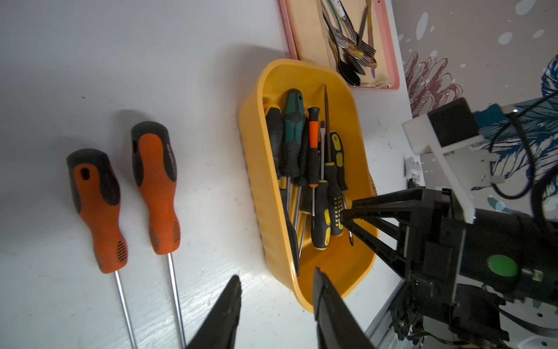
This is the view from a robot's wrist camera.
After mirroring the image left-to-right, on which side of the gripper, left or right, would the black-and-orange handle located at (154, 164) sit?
right

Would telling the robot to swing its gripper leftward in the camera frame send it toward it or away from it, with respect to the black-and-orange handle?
toward it

